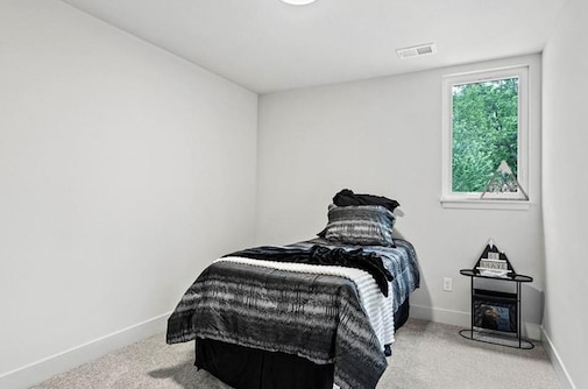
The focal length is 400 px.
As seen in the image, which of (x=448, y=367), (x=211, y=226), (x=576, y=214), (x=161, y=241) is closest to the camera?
(x=576, y=214)

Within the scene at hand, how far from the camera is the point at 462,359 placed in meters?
2.81

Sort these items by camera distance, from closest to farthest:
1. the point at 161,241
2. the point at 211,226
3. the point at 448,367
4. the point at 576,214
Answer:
the point at 576,214 < the point at 448,367 < the point at 161,241 < the point at 211,226

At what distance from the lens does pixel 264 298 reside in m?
2.21

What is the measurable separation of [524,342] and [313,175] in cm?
245

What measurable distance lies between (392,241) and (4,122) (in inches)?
116

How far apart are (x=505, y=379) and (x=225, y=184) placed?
2.93 meters

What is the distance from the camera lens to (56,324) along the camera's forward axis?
2540 mm

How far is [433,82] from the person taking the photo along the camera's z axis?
3759 mm

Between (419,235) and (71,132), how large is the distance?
3.03m

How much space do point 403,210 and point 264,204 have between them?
1.62m

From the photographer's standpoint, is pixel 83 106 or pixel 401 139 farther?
pixel 401 139

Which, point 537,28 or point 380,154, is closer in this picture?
point 537,28

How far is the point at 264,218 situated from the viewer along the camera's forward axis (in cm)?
465

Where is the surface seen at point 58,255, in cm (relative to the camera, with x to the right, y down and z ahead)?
(-151, 39, 255)

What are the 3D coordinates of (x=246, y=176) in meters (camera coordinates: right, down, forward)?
(-0.54, -0.21, 4.51)

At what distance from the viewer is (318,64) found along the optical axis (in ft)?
12.0

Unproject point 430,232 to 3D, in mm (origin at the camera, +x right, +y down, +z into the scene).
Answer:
(1288, 357, 3741)

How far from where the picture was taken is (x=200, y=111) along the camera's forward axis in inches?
149

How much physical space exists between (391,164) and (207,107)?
6.26ft

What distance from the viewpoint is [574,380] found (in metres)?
2.14

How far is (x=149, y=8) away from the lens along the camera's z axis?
2623 millimetres

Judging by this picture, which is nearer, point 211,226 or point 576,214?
point 576,214
